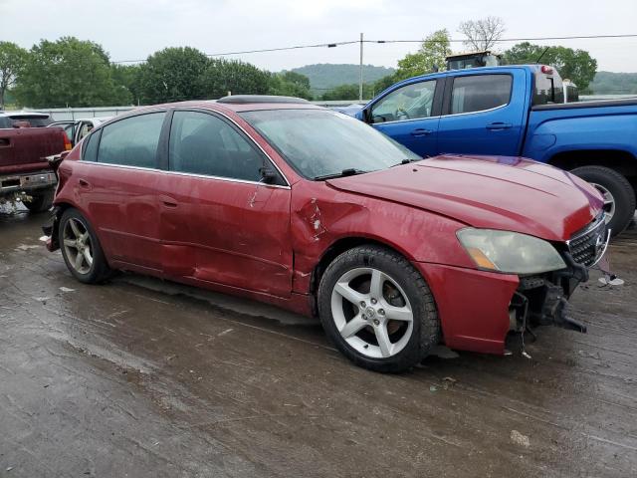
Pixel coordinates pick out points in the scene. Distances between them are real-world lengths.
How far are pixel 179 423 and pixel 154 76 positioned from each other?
8348 centimetres

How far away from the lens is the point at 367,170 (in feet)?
11.8

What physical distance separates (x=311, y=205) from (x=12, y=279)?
3.66 metres

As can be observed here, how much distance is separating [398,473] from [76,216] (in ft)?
12.6

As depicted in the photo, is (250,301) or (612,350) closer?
(612,350)

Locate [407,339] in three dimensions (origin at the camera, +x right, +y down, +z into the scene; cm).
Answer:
(50, 56, 294)

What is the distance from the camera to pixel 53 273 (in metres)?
5.39

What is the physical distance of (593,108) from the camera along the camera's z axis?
5.39 metres

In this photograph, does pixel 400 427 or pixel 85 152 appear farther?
pixel 85 152

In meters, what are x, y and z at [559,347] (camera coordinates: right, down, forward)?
(1.56, 0.70, 3.38)

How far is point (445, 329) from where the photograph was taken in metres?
2.84

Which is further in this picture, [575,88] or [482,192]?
[575,88]

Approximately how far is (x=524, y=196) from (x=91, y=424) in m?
2.69

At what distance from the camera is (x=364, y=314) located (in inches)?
121

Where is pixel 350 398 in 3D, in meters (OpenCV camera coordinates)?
(0.18, 0.87, 2.86)

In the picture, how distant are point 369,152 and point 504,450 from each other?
7.37ft

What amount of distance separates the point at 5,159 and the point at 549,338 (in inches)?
303

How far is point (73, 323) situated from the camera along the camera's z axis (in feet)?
13.3

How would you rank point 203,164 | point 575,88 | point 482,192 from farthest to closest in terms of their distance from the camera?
point 575,88
point 203,164
point 482,192

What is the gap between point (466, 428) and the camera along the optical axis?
8.46 feet

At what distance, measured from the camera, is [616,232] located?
559cm

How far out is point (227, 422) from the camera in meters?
2.69

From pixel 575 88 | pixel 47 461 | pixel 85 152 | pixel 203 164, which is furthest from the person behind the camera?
pixel 575 88
